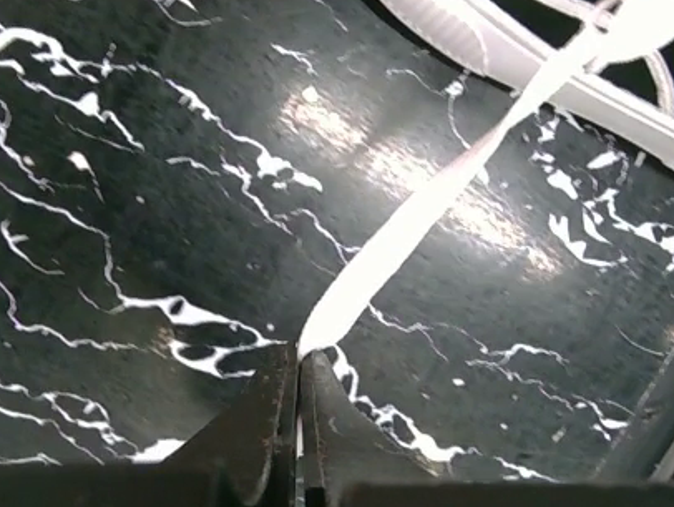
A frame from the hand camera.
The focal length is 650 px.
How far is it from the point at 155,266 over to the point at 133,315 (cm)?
2.1 centimetres
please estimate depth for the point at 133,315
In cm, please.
24.8 centimetres
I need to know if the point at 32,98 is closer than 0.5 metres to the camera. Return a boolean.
true
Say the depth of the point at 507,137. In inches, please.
10.5 inches
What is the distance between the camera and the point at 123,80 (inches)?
9.4 inches
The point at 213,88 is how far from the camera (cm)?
24.4 centimetres
